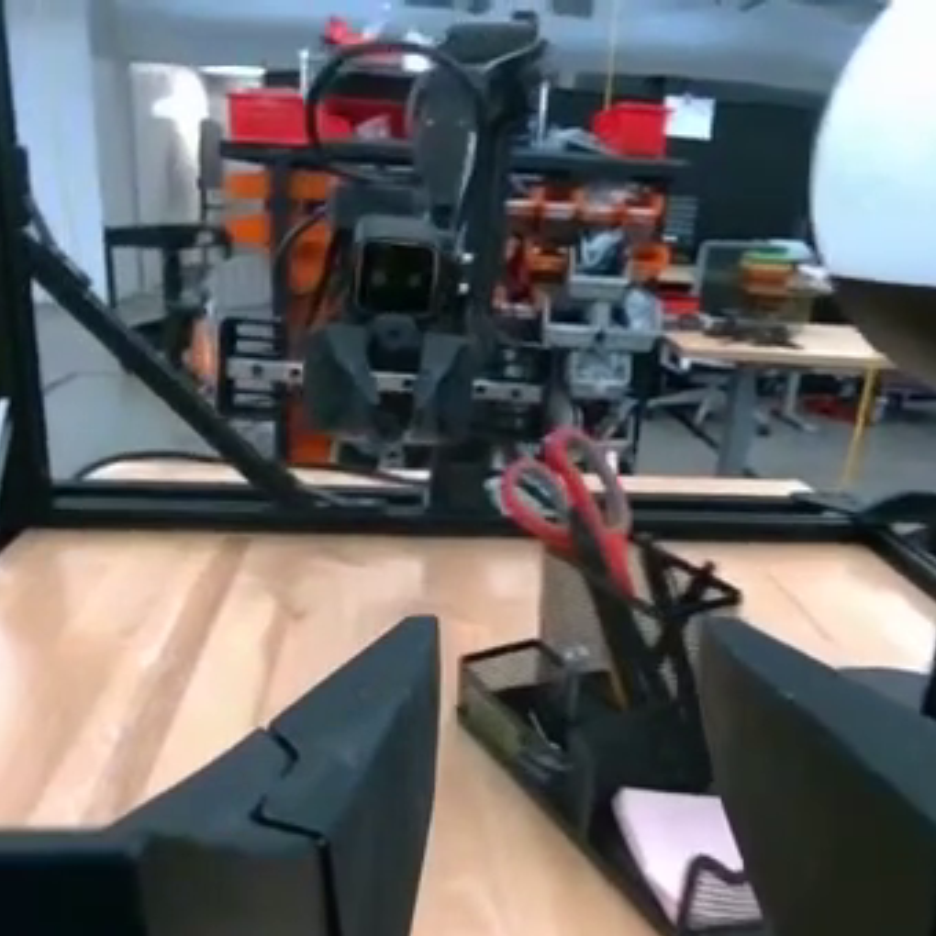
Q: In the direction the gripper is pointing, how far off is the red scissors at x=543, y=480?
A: Along the tool axis, the red scissors at x=543, y=480 sits beyond the tool tip by 36.4 cm.
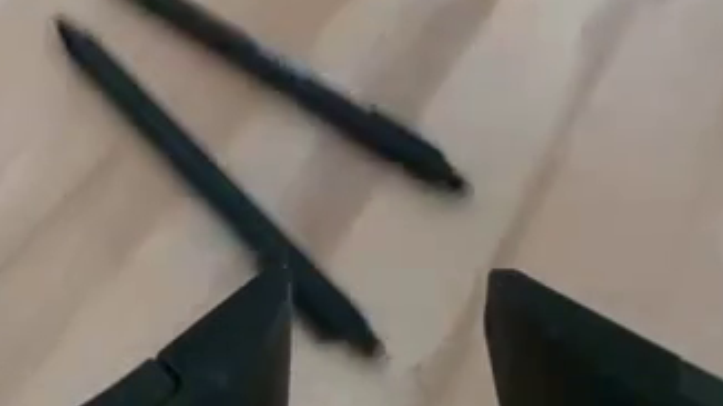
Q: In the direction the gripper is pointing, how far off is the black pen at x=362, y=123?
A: Along the tool axis, the black pen at x=362, y=123 sits beyond the tool tip by 12.7 cm.
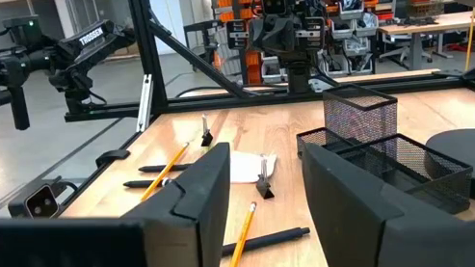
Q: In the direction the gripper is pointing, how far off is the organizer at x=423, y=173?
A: Along the tool axis, the organizer at x=423, y=173 sits beyond the tool tip by 24.6 cm.
